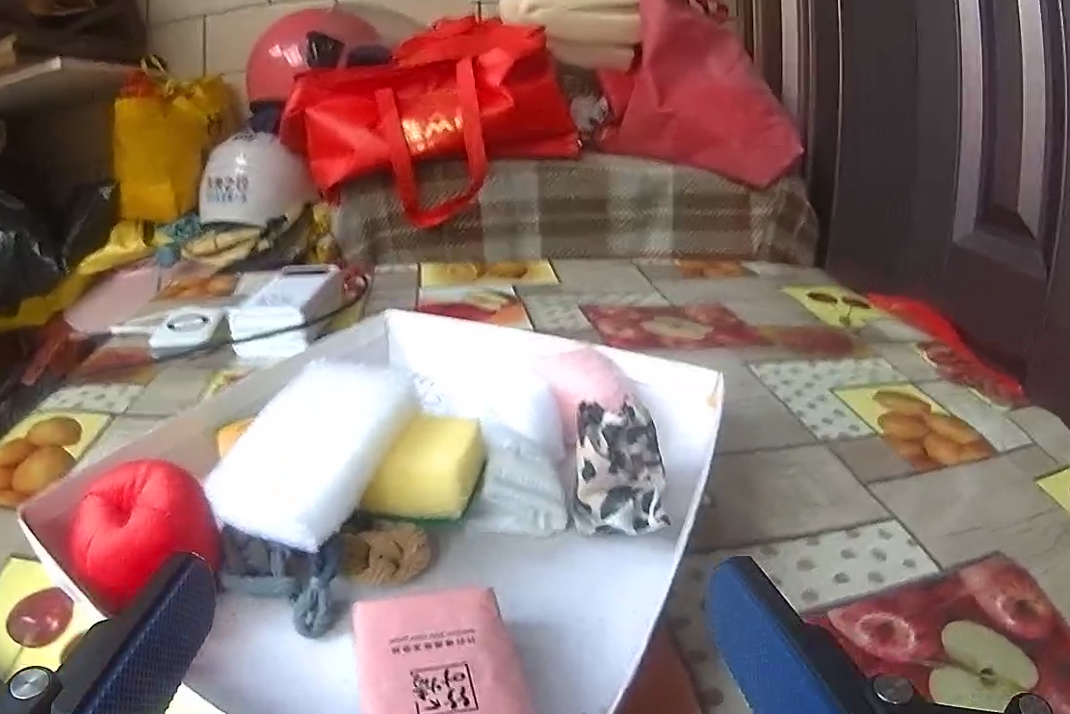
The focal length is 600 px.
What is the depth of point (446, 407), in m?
0.382
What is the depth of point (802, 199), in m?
0.757
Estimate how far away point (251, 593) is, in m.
0.228
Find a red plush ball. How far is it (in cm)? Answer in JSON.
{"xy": [143, 511], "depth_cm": 20.3}
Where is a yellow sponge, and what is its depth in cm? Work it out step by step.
Pixel: (427, 476)
Opposite edges: (419, 519), (427, 415)
Size in pixels = √((427 - 419)² + (519 - 415)²) = 104 px
Real size ≈ 4.3 cm
Depth = focal length × real size / size in pixels = 600 × 4.3 / 104 = 24.8 cm
